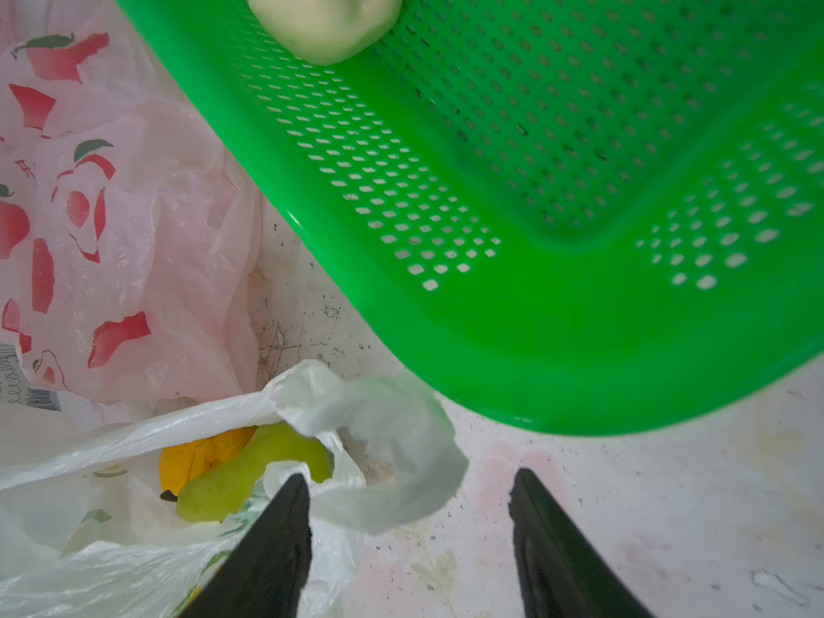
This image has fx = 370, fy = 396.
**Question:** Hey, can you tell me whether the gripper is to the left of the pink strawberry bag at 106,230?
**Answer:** No.

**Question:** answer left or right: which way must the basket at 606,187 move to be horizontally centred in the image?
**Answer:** Left.

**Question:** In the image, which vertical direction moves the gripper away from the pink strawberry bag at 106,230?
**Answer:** Down.

